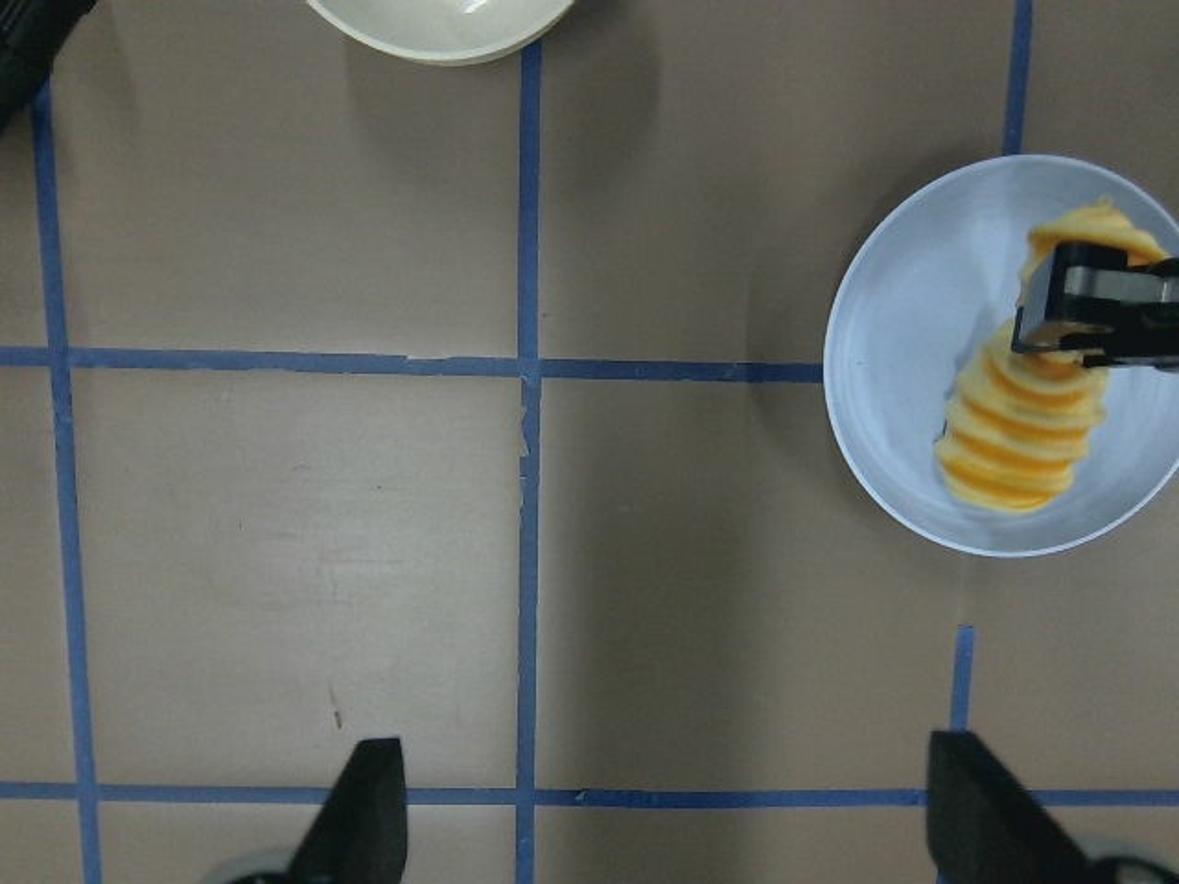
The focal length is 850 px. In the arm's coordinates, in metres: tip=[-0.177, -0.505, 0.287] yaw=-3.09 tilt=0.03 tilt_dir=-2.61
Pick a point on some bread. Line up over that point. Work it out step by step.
Bread: pixel (1021, 433)
Spot straight below the gripper: (605, 500)
Gap right in the picture: about 0.200 m
Gap up in the picture: about 0.035 m
Picture right, in the arm's axes = (cos(yaw), sin(yaw)) = (cos(-3.09), sin(-3.09)) = (-0.999, -0.052)
Picture up, in the arm's axes = (-sin(yaw), cos(yaw)) = (0.052, -0.999)
Move = gap right * picture right + gap up * picture up = 0.200 * (-0.999, -0.052) + 0.035 * (0.052, -0.999) = (-0.198, -0.045) m
Target = tip + move = (-0.177, -0.505) + (-0.198, -0.045) = (-0.375, -0.550) m
Length of the move = sqrt((-0.198)^2 + (-0.045)^2) = 0.203 m
Lined up before the move (within 0.02 m)? 0.203 >= 0.02, so no
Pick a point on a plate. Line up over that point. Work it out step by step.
Plate: pixel (885, 367)
Spot straight below the gripper: (605, 500)
Gap right in the picture: about 0.148 m
Gap up in the picture: about 0.067 m
Picture right, in the arm's axes = (cos(yaw), sin(yaw)) = (cos(-3.09), sin(-3.09)) = (-0.999, -0.052)
Picture up, in the arm's axes = (-sin(yaw), cos(yaw)) = (0.052, -0.999)
Move = gap right * picture right + gap up * picture up = 0.148 * (-0.999, -0.052) + 0.067 * (0.052, -0.999) = (-0.144, -0.075) m
Target = tip + move = (-0.177, -0.505) + (-0.144, -0.075) = (-0.321, -0.580) m
Length of the move = sqrt((-0.144)^2 + (-0.075)^2) = 0.162 m
Lined up before the move (within 0.02 m)? 0.162 >= 0.02, so no
